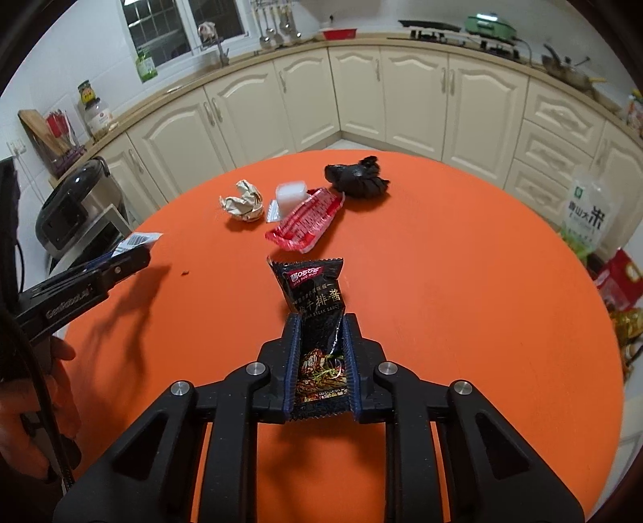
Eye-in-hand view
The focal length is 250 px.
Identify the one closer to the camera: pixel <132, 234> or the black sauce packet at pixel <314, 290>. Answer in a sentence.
Of pixel <132, 234> and the black sauce packet at pixel <314, 290>, the camera is closer to the black sauce packet at pixel <314, 290>.
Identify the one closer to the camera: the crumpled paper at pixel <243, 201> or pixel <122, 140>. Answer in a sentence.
Of the crumpled paper at pixel <243, 201> and pixel <122, 140>, the camera is closer to the crumpled paper at pixel <243, 201>.
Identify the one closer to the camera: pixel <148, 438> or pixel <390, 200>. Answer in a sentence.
Of pixel <148, 438> and pixel <390, 200>, the camera is closer to pixel <148, 438>.
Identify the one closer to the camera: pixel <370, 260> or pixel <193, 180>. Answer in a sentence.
Of pixel <370, 260> and pixel <193, 180>, the camera is closer to pixel <370, 260>.
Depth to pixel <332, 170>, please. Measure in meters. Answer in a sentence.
From the viewpoint of this photo, pixel <332, 170> is 0.206 m away.
